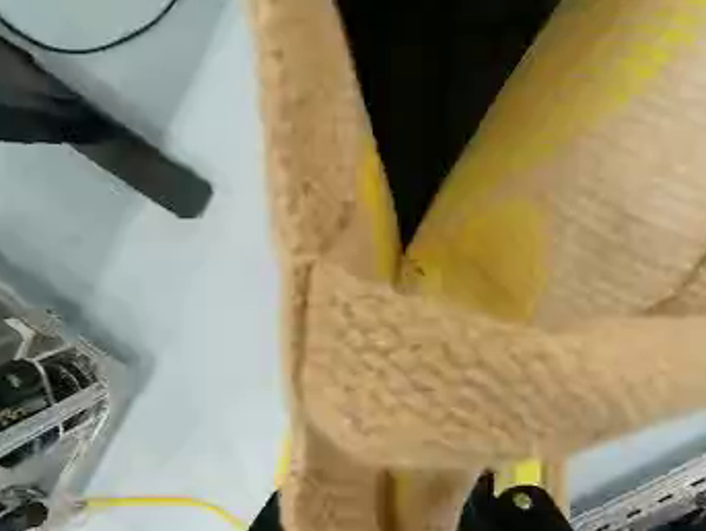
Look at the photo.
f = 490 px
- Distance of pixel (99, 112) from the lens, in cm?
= 79.6
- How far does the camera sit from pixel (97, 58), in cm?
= 81.8
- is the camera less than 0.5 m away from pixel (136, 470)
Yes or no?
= no
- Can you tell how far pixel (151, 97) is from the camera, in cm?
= 80.6
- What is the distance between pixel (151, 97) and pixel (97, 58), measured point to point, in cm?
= 10.2
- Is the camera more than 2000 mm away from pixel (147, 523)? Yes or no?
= no
